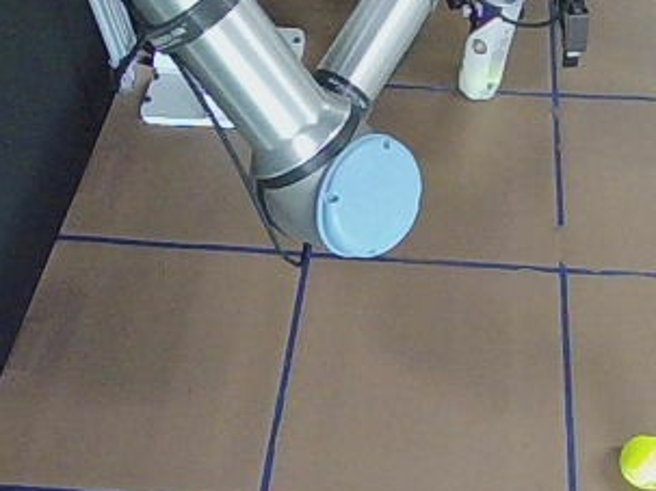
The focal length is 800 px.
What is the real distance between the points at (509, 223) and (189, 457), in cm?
60.6
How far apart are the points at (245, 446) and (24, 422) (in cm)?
30.6
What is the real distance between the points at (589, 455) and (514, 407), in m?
0.119
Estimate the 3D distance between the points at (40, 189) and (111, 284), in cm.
30.8
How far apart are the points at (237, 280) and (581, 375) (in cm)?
53.4
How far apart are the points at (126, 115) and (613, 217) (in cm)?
87.3
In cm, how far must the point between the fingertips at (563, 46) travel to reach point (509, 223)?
29.9
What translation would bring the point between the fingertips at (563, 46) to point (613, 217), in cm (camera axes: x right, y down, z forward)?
11.7, 22.3, 18.8
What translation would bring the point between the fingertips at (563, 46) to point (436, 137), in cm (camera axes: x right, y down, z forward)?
-16.9, 7.3, 29.3
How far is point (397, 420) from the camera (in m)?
1.093
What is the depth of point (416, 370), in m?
1.136
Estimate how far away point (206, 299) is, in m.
1.206
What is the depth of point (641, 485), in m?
1.014
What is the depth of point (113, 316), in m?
1.188
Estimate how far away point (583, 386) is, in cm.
112.5
